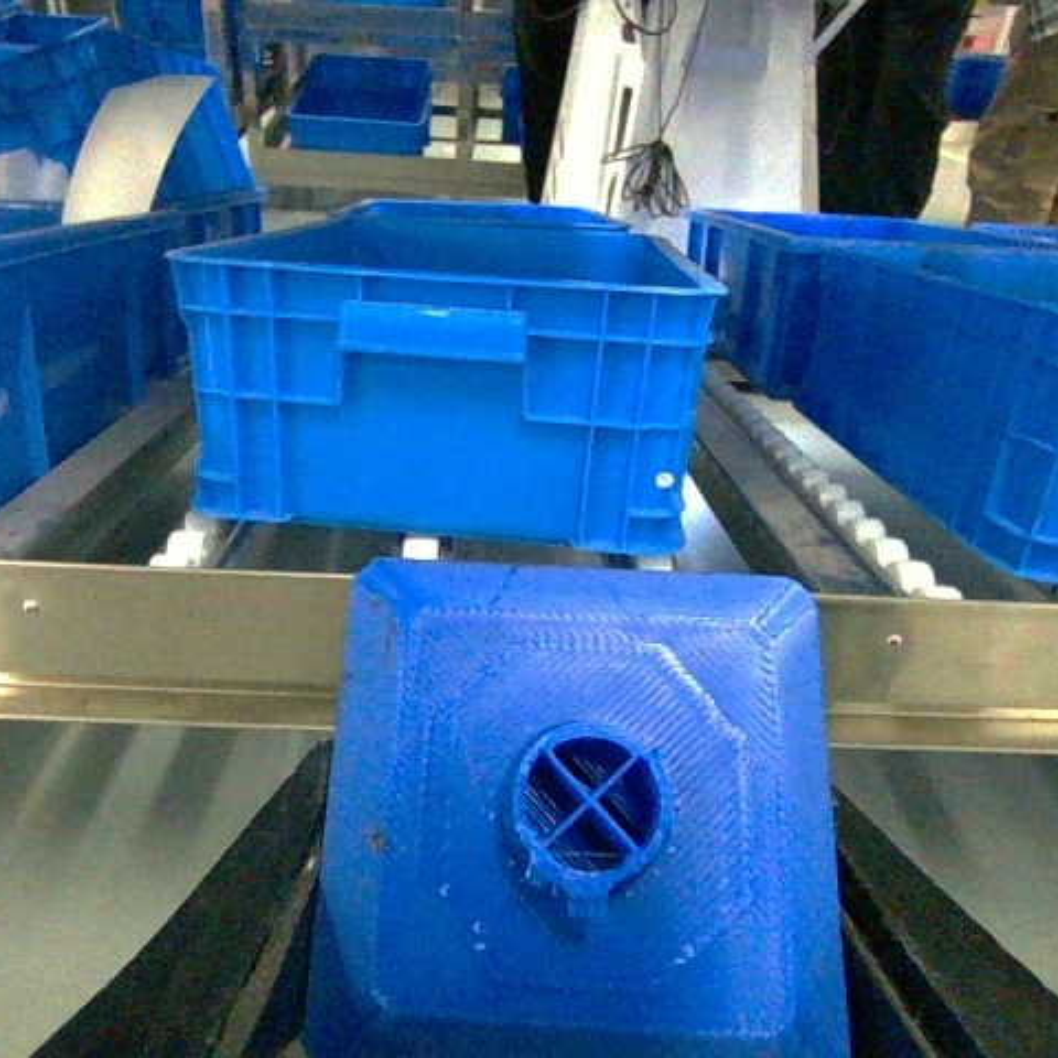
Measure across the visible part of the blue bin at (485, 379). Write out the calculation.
Actual size: about 29.2 cm
Endpoints: (193, 354), (696, 398)
Size in pixels = sqrt((696 - 193)^2 + (398 - 354)^2) = 505 px
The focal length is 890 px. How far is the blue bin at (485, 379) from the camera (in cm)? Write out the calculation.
Depth = focal length * actual size / size in pixels = 890 * 29.2 / 505 = 51.5 cm
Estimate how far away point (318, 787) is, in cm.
8.0
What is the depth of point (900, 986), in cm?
6.6
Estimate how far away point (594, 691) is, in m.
0.073
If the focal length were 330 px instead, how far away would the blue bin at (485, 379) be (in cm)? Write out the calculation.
Depth = focal length * actual size / size in pixels = 330 * 29.2 / 505 = 19.1 cm
